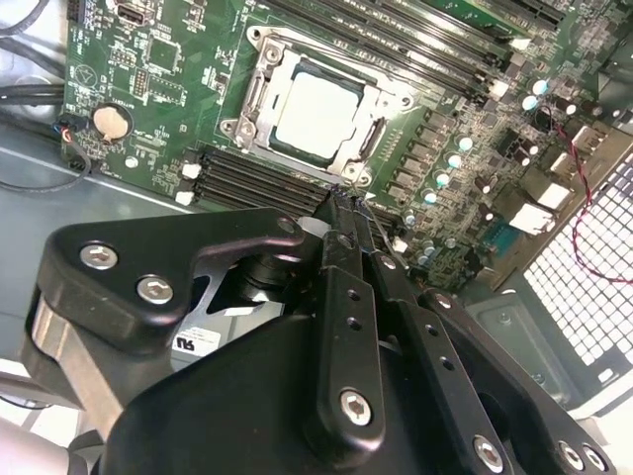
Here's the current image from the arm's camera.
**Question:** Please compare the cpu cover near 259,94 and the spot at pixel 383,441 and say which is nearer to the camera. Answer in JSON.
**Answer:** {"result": "spot at pixel 383,441"}

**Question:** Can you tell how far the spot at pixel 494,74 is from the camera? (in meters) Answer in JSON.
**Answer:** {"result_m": 0.21}

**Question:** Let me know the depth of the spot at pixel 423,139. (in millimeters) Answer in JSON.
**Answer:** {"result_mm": 239}

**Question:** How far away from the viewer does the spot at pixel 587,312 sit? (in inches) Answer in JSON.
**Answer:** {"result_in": 8}

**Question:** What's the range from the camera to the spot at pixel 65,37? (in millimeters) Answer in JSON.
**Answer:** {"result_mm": 226}

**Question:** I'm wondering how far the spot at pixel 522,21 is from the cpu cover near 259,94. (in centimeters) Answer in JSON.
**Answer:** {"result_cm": 15}

